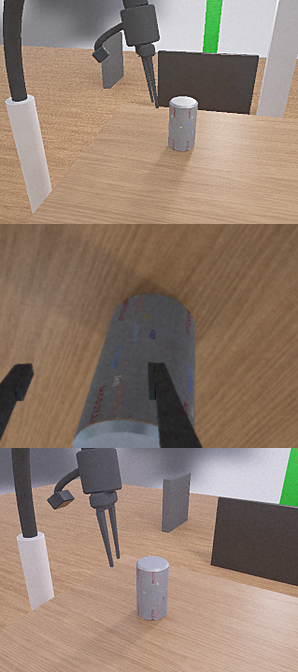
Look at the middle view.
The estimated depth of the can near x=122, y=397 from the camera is 18.4 cm.
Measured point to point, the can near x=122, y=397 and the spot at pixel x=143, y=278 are 10.4 cm apart.
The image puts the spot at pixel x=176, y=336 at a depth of 23.2 cm.
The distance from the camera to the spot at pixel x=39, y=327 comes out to 29.8 cm.
